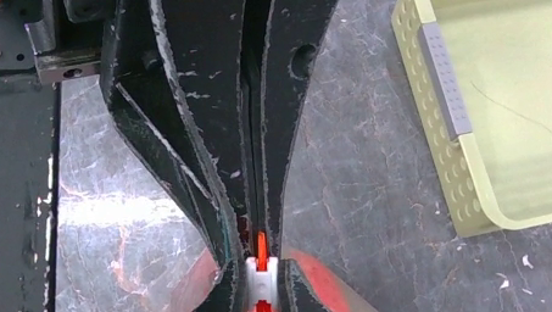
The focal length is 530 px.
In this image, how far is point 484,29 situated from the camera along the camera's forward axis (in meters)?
0.451

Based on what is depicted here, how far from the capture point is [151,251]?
0.380 metres

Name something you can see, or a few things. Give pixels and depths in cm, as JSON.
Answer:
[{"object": "small white slider", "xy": [261, 279], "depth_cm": 14.7}]

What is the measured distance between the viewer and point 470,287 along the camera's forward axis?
15.11 inches

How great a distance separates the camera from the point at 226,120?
0.436 feet

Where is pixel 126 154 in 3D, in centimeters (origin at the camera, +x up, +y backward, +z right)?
(0.1, -40.3, -11.5)

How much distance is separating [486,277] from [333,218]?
0.401 feet

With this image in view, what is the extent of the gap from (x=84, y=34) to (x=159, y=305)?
25.2 centimetres

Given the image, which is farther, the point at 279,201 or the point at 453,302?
the point at 453,302

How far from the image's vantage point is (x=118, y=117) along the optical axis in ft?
0.564

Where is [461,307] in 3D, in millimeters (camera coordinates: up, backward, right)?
(-111, -379, 136)

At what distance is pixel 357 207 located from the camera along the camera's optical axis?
1.308ft

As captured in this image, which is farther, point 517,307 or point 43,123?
point 43,123

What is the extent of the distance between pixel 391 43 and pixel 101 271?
0.291 metres

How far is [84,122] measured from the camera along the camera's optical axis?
0.410 meters

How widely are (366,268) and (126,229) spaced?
0.590 ft

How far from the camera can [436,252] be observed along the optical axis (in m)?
0.391

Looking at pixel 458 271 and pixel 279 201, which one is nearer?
pixel 279 201
